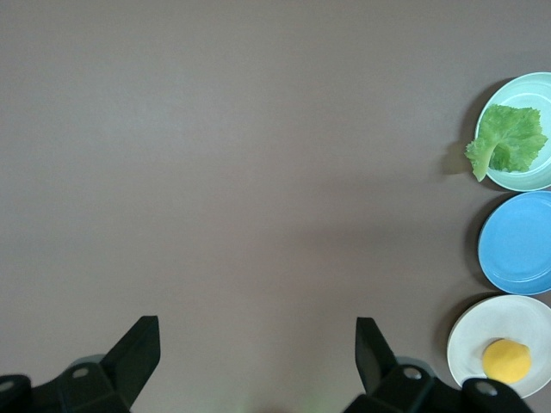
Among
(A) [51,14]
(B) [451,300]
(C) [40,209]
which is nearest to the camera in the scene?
(A) [51,14]

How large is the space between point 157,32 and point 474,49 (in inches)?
21.22

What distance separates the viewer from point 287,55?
1.848 feet

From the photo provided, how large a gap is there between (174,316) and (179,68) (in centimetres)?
45.9

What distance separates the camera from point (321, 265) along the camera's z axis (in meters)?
0.633

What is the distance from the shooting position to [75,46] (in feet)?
1.828

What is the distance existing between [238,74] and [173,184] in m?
0.225

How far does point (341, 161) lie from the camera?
596 millimetres

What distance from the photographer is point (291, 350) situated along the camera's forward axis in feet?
2.189

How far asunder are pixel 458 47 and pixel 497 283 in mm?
433

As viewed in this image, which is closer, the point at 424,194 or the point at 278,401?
the point at 424,194

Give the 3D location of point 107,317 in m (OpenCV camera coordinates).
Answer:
(-0.336, 0.210, 0.650)

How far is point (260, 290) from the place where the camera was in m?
0.642

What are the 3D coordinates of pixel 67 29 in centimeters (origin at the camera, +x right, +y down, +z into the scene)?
(-35.2, -30.1, 55.2)

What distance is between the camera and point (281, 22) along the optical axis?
554mm

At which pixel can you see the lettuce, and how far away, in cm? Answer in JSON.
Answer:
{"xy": [508, 138], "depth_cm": 57.0}

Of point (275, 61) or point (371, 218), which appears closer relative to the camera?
point (275, 61)

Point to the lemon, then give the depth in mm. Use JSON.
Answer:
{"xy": [506, 360], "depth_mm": 634}

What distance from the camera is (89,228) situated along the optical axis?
617 millimetres
